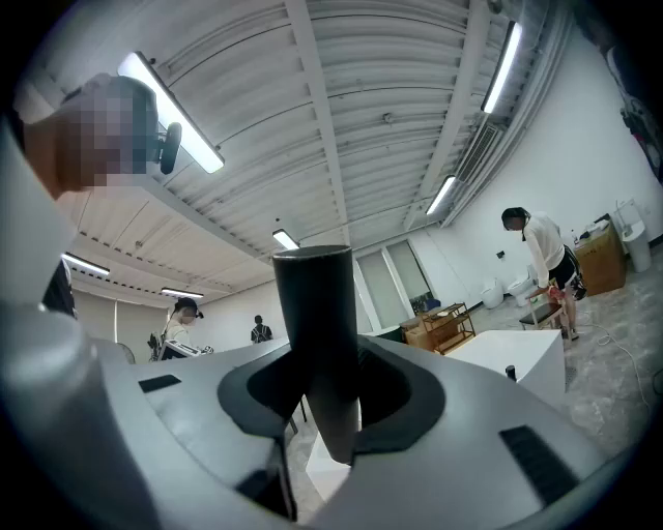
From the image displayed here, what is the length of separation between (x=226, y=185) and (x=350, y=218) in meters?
2.34

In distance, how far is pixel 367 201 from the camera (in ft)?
9.31

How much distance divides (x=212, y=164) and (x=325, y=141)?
3.682ft

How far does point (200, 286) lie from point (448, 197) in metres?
6.89

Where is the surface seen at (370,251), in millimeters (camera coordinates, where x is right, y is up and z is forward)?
(1141, 262, 4489)

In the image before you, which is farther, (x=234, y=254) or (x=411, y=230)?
(x=411, y=230)

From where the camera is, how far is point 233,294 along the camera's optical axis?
4650mm

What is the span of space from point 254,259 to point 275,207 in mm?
1350

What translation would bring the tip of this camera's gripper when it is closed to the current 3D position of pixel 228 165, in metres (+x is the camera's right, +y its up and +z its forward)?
(-1.136, 1.109, 1.291)

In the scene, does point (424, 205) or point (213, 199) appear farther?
point (424, 205)

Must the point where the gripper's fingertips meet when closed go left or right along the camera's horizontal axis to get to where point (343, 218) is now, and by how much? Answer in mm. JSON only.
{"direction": "right", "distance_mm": 227}

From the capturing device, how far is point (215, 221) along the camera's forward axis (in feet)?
6.68

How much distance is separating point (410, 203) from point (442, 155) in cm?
111.6

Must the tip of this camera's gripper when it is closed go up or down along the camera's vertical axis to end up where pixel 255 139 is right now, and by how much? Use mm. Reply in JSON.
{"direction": "up", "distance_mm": 1284}

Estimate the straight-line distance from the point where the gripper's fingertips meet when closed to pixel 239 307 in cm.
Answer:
544.8

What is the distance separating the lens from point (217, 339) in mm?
4193

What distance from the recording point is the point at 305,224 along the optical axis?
113.93 inches

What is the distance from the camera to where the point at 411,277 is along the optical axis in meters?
4.13

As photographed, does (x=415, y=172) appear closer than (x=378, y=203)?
Yes

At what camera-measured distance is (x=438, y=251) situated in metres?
4.01

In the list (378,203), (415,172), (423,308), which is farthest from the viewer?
(423,308)

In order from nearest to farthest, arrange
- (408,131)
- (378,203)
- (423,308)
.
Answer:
(408,131) → (378,203) → (423,308)

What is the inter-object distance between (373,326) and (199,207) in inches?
170.73

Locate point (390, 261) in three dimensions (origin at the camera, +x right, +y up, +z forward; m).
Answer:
(1.663, -0.041, 4.273)

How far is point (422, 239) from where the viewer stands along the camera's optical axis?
4.23 meters

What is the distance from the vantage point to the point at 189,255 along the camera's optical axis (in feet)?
8.16

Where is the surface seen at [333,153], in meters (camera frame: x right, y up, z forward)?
(0.019, 1.196, 1.562)
